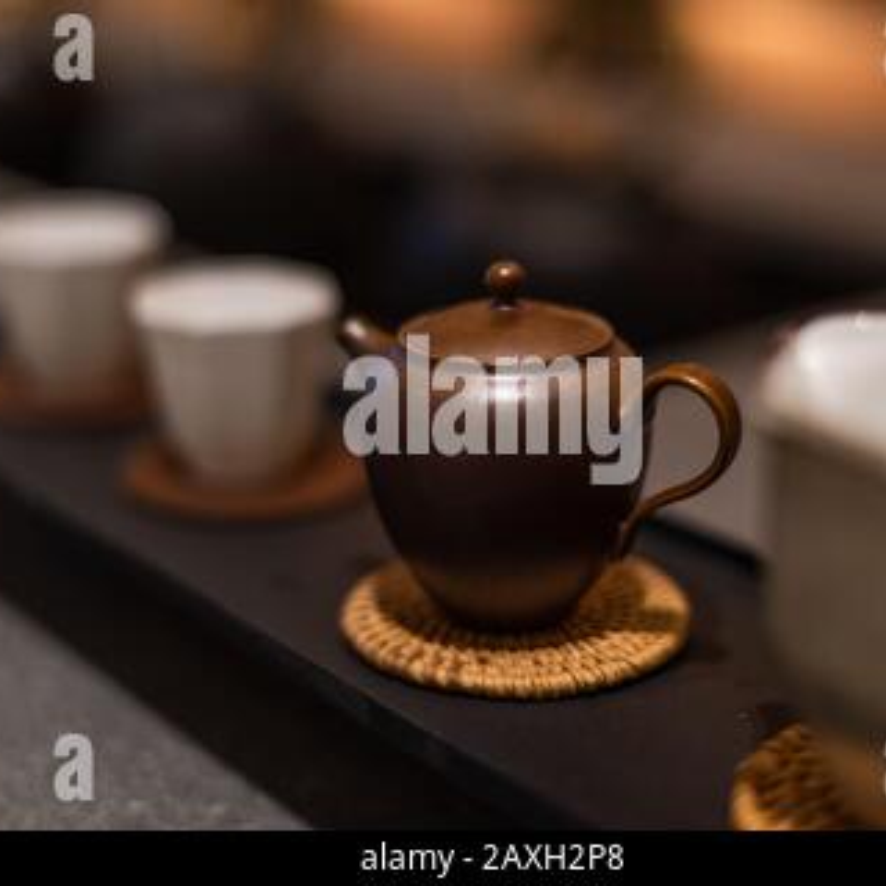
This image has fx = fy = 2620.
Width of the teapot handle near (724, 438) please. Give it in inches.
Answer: 1.1 inches
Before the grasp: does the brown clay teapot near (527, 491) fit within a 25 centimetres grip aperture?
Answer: yes
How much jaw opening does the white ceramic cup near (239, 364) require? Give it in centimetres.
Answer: 6.2 centimetres
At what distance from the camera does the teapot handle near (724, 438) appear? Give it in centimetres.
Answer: 73.1 centimetres
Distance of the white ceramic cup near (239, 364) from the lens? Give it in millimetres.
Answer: 866 millimetres
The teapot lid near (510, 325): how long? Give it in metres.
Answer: 0.058 metres
